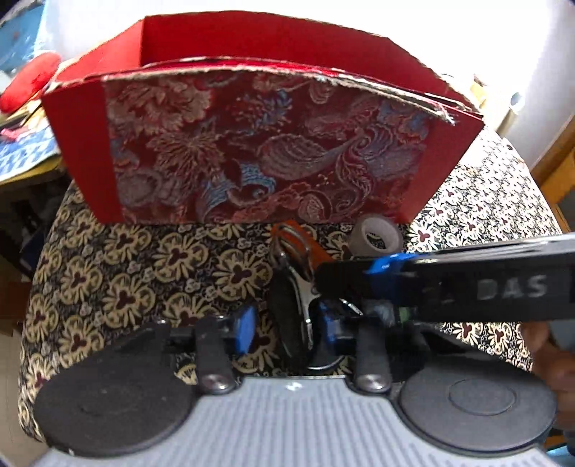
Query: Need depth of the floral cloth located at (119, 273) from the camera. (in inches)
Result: 6.2 inches
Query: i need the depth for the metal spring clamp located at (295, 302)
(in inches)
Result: 6.2 inches
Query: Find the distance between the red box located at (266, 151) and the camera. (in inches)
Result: 5.7 inches
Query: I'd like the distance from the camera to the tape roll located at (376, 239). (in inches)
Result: 8.1 inches
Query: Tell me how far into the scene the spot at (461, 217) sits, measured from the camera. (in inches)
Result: 10.2 inches
